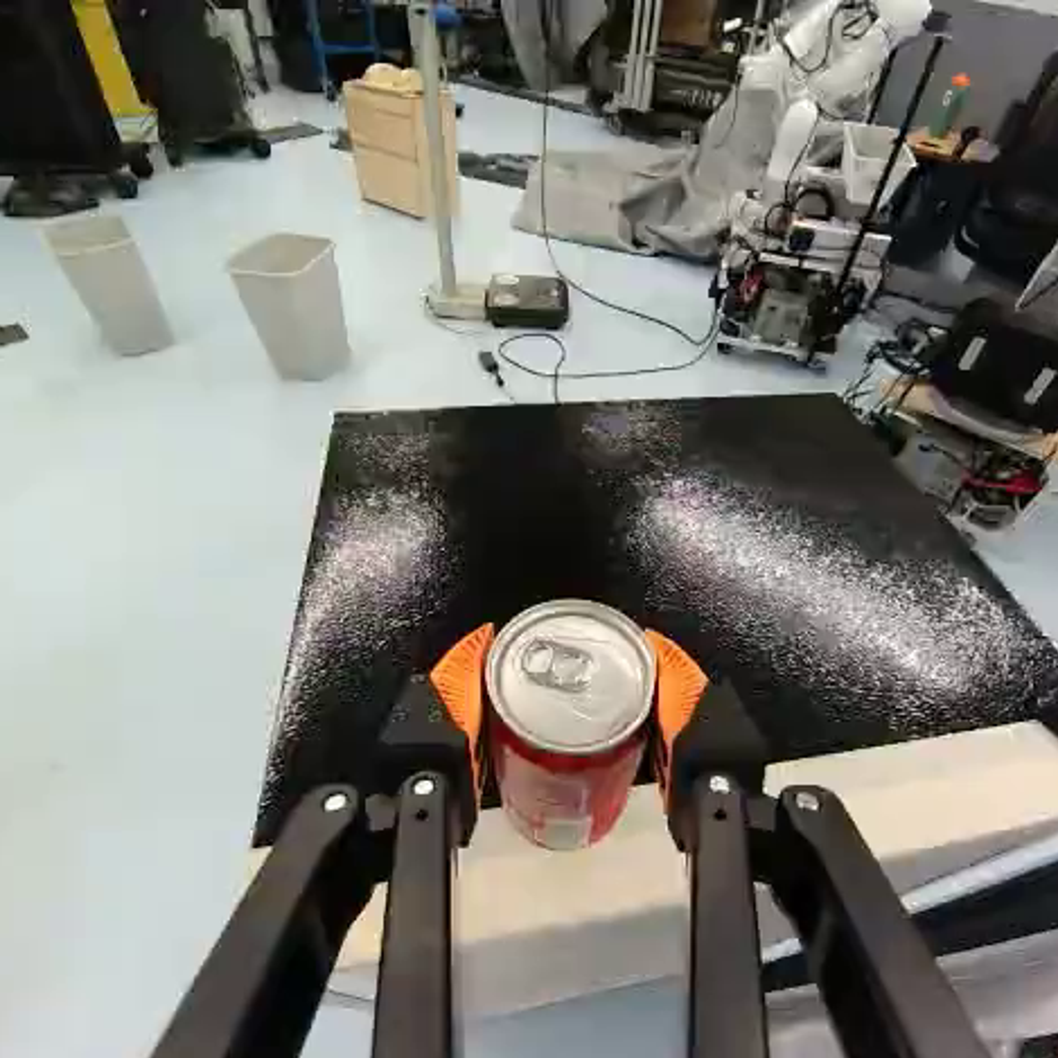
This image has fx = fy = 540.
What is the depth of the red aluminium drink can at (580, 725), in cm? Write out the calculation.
Real size ≈ 4.1 cm
Opposite edges: (492, 725), (641, 725)
Size in pixels = 641 - 492 = 149 px
Depth = focal length * real size / size in pixels = 540 * 4.1 / 149 = 14.9 cm
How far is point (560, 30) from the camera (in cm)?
542.3
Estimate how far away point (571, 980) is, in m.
0.25
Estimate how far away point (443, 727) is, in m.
0.13
